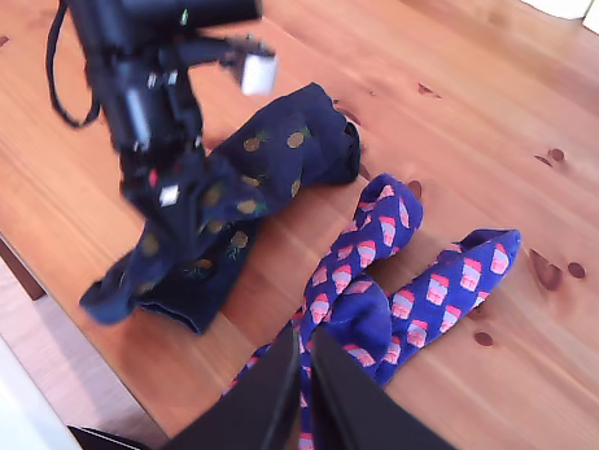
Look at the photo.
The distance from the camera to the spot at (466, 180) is 55 cm.
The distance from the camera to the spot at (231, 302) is 47 cm.
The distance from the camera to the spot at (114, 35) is 33 cm.
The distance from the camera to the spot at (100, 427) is 41 cm.
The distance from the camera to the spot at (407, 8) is 70 cm.
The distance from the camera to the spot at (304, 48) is 65 cm.
